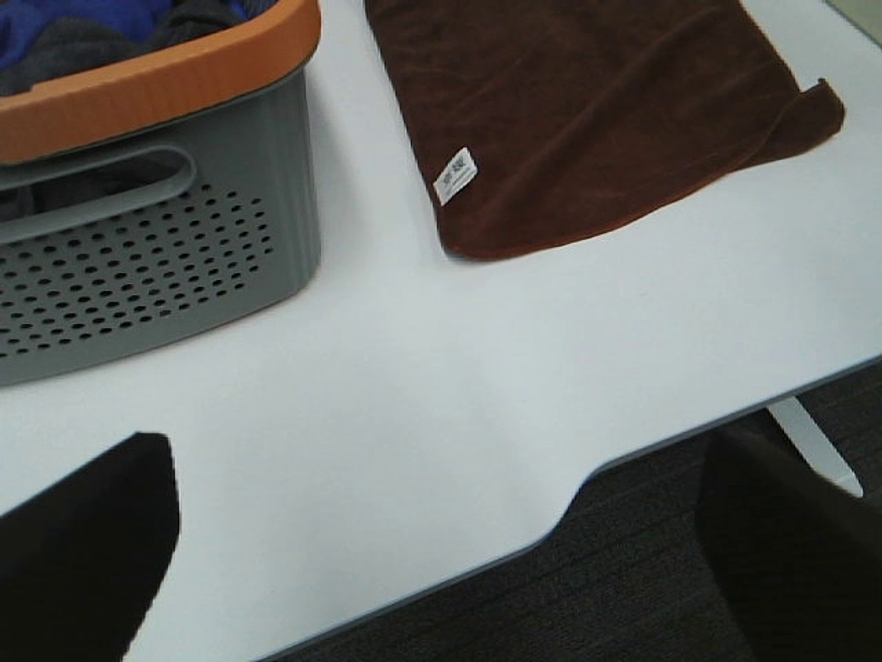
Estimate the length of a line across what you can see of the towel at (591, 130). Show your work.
True span ≈ 32.8 cm
Opposite edges: (408, 130), (838, 130)
Apparent span = 838 − 408 = 430 px
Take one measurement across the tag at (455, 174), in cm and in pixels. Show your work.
True span ≈ 3.6 cm
Opposite edges: (436, 194), (472, 158)
Apparent span = √((472 − 436)² + (194 − 158)²) = 51 px
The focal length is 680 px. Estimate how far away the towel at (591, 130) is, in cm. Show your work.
Depth = focal length × true span / apparent span = 680 × 32.8 / 430 = 51.9 cm
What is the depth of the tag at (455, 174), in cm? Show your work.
Depth = focal length × true span / apparent span = 680 × 3.6 / 51 = 48.0 cm
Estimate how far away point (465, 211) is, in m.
0.459
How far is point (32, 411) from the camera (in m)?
0.379
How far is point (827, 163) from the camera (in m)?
0.513
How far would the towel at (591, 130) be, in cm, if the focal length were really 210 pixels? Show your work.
Depth = focal length × true span / apparent span = 210 × 32.8 / 430 = 16.0 cm
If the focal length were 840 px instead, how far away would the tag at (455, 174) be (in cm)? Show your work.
Depth = focal length × true span / apparent span = 840 × 3.6 / 51 = 59.3 cm
